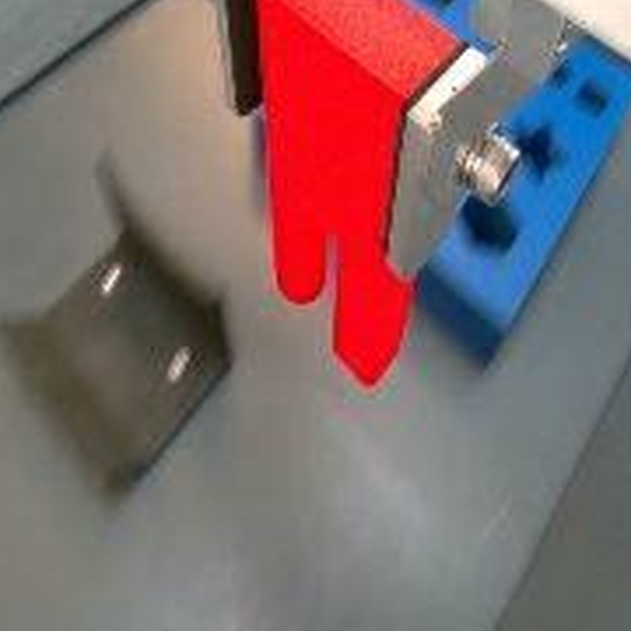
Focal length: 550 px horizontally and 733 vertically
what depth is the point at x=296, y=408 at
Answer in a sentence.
In camera coordinates, the point at x=296, y=408 has a depth of 0.382 m.
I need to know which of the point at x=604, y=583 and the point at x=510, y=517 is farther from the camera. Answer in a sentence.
When the point at x=604, y=583 and the point at x=510, y=517 are compared by camera distance, the farther is the point at x=510, y=517.
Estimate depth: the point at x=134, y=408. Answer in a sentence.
Judging by eye, the point at x=134, y=408 is 0.370 m from the camera.
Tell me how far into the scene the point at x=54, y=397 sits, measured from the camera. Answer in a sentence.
The distance between the lens and the point at x=54, y=397 is 0.342 m.
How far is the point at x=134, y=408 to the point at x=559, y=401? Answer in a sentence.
In the real scene, the point at x=134, y=408 and the point at x=559, y=401 are separated by 0.294 m, point to point.
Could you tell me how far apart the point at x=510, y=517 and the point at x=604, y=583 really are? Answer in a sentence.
The real-world distance between the point at x=510, y=517 and the point at x=604, y=583 is approximately 0.063 m.
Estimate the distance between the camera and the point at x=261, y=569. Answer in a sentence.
The point at x=261, y=569 sits 0.344 m from the camera.
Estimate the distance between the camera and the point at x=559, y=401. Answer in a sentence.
Judging by eye, the point at x=559, y=401 is 0.391 m from the camera.
